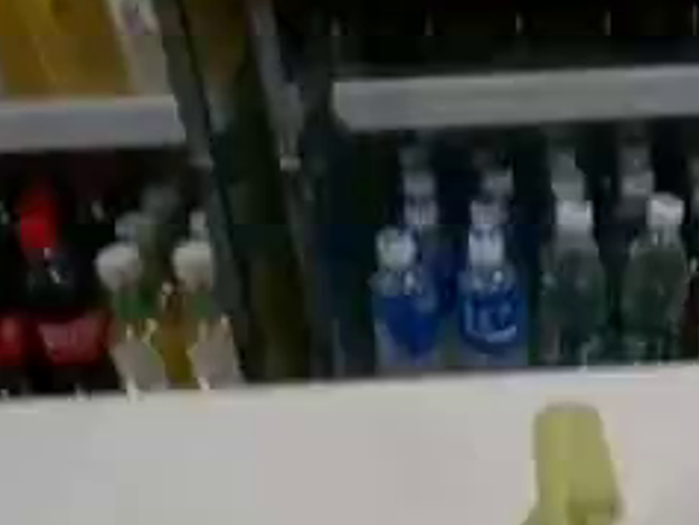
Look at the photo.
Which one is more in the foreground, the surface at (555, 228) or the surface at (7, 387)? Tell me briefly.
The closer one is the surface at (555, 228).
need distance the surface at (13, 458) to the surface at (485, 258)
Roughly is fine. Tell me briefly.
approx 59cm
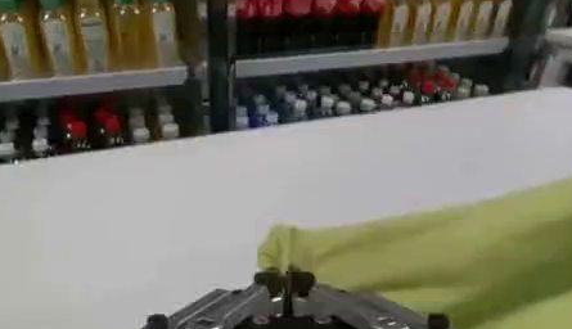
Which one is more in the foreground, the table at (104, 242) or the surface at (140, 157)? Tell me briefly.
The closer one is the table at (104, 242).
need distance the surface at (113, 294) to the table at (104, 242)
Roughly is fine. Tell me briefly.
approx 6cm
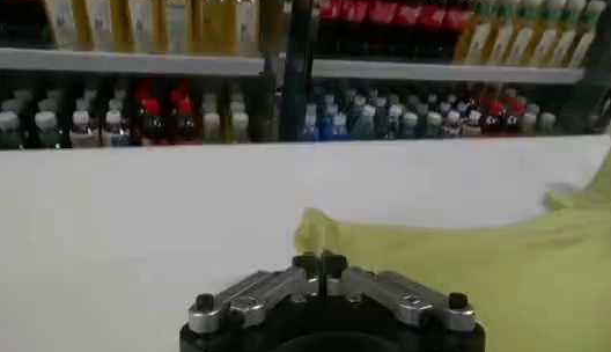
Which one is more in the foreground, the surface at (23, 226) or the surface at (306, 66)? Tell me briefly.
The closer one is the surface at (23, 226).
need distance the T-shirt at (503, 286) to the surface at (591, 193)
Roughly is fine. Tell me briefly.
approx 20cm
